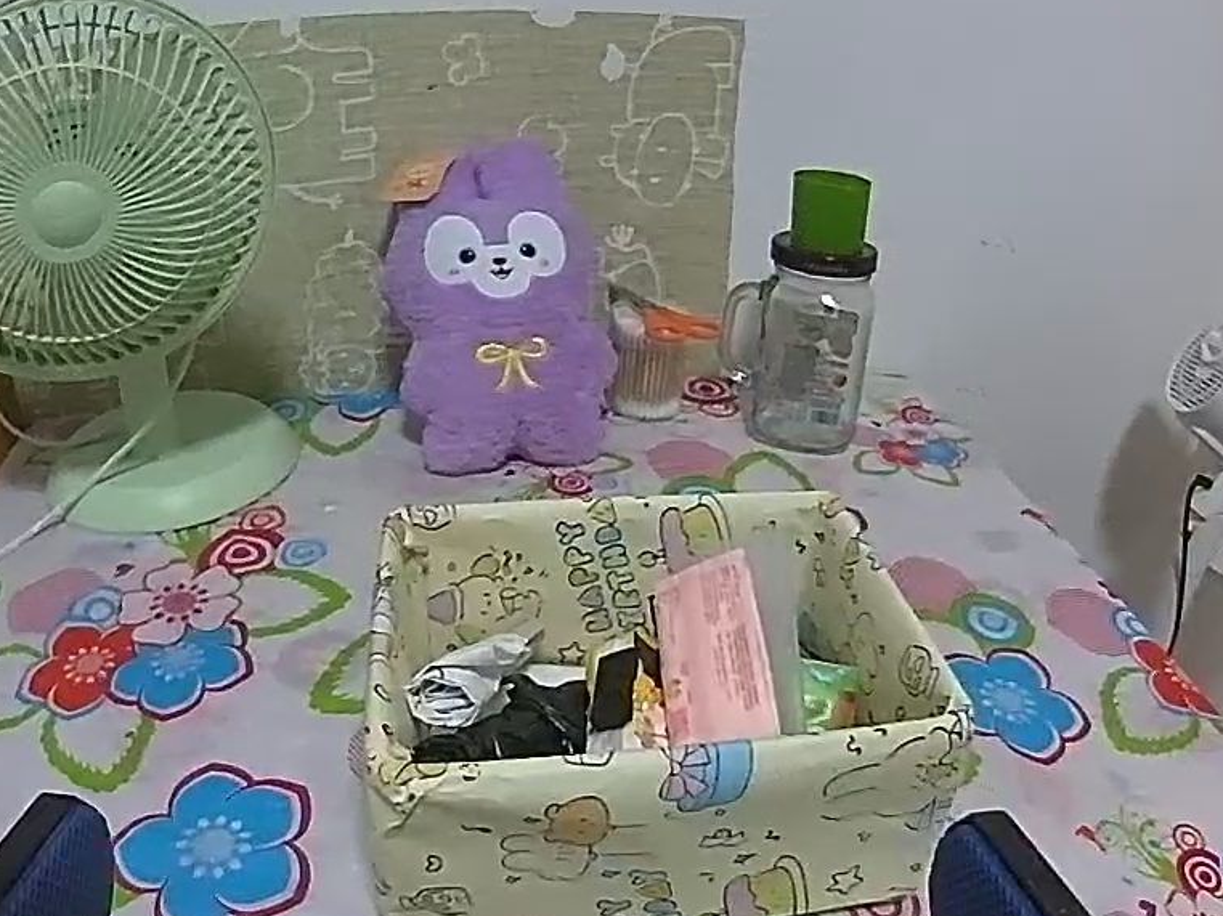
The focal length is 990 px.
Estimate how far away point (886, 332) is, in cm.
76.7
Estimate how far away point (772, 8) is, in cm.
62.5
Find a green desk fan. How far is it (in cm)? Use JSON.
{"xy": [71, 178], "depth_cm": 41.9}
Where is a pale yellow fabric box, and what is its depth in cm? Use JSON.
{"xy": [740, 830], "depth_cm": 29.6}
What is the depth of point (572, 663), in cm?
43.4
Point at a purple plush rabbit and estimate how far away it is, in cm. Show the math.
Location: (490, 265)
Edges: (404, 326), (593, 294)
Apparent size = sqrt((593 - 404)^2 + (326 - 294)^2) = 192 px
Actual size ≈ 12.3 cm
Distance from the camera = focal length * actual size / apparent size = 990 * 12.3 / 192 = 63.4 cm
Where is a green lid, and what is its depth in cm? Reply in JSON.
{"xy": [828, 207], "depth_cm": 57.8}
